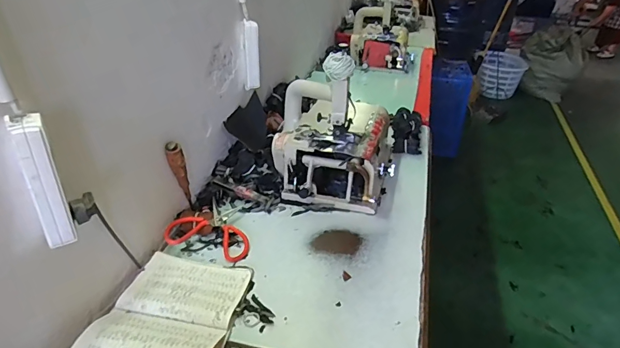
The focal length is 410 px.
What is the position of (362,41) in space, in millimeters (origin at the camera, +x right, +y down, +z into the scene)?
(237, -599, 1862)

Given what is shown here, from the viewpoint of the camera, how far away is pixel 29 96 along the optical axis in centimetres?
50.9

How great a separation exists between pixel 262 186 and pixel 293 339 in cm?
43.7

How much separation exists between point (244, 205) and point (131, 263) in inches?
11.61

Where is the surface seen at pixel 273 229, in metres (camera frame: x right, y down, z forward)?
(-0.082, 0.126, 0.937)

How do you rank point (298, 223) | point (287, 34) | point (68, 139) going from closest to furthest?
point (68, 139) < point (298, 223) < point (287, 34)

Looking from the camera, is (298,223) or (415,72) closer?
(298,223)

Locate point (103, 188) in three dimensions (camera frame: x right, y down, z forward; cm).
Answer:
(-33.2, 2.3, 67.6)

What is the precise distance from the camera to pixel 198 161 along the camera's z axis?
0.967 m

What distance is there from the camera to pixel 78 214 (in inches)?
22.01

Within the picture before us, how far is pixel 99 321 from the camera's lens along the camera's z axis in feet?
2.227

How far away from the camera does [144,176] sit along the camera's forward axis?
0.793 meters

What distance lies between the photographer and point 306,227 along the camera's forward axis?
0.948 m

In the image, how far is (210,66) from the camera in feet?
3.172

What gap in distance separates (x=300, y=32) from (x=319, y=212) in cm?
94.9

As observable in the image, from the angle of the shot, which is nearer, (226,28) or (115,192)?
(115,192)

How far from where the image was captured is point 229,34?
1037mm

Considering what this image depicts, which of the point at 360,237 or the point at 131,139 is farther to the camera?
the point at 360,237

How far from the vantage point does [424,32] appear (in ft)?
8.739

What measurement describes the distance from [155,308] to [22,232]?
25.2 centimetres

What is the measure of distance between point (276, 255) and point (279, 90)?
2.120 feet

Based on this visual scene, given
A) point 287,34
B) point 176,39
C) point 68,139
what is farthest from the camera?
point 287,34

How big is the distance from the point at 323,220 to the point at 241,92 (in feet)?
1.407
